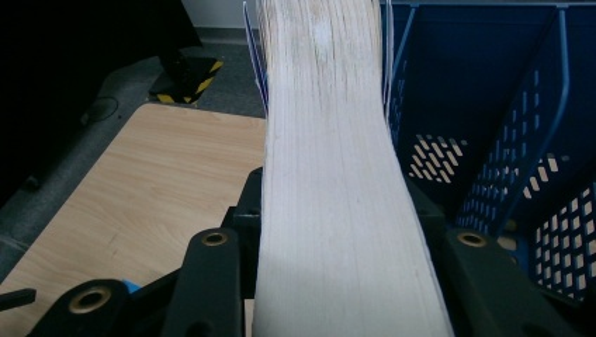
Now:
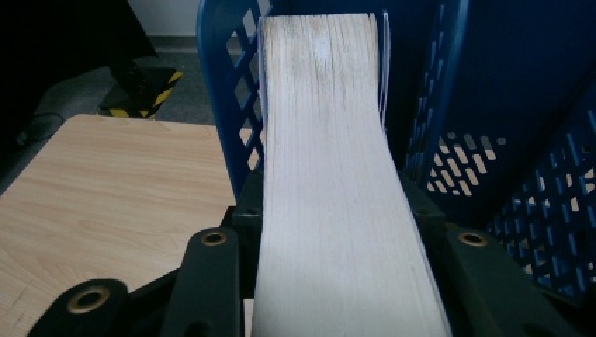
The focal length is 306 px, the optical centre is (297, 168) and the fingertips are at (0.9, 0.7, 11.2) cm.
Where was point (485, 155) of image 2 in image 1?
[454, 151]
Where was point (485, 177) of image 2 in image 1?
[458, 168]
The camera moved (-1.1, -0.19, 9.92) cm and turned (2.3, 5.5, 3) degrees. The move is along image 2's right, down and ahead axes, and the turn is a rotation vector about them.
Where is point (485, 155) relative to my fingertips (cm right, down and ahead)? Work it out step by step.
In image 1: (454, 151)
Lens distortion: small
Without the rotation = (454, 151) rotated by (-2.3, -5.5, -3) degrees = (418, 157)
Shift in x = 418 - 485 = -67 px
Pixels from centre = 418 - 297 = 121 px
Depth = (focal length * move right - pixels from centre * move ahead) / shift = (306 * (-1.1) - 121 * 9.92) / (-67) = (-336.6 - 1200.32) / (-67) = -1536.92 / (-67) = 22.9 cm
Right of the camera ~ 14.2 cm
Down from the camera ~ -1.0 cm
Offset = (right, down, depth) - fingertips = (14.2, -1.0, 22.9) - (0.9, 0.7, 11.2) = (13.3, -1.7, 11.7) cm
Is that point where the fingertips would close? no
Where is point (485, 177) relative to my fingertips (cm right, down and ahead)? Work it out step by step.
In image 1: (458, 168)
Lens distortion: small
Without the rotation = (458, 168) rotated by (-2.3, -5.5, -3) degrees = (422, 173)
Shift in x = 422 - 485 = -63 px
Pixels from centre = 422 - 297 = 125 px
Depth = (focal length * move right - pixels from centre * move ahead) / shift = (306 * (-1.1) - 125 * 9.92) / (-63) = (-336.6 - 1240) / (-63) = -1576.6 / (-63) = 25.0 cm
Right of the camera ~ 15.5 cm
Down from the camera ~ 0.8 cm
Offset = (right, down, depth) - fingertips = (15.5, 0.8, 25.0) - (0.9, 0.7, 11.2) = (14.6, 0.1, 13.8) cm
Is that point where the fingertips would close? no
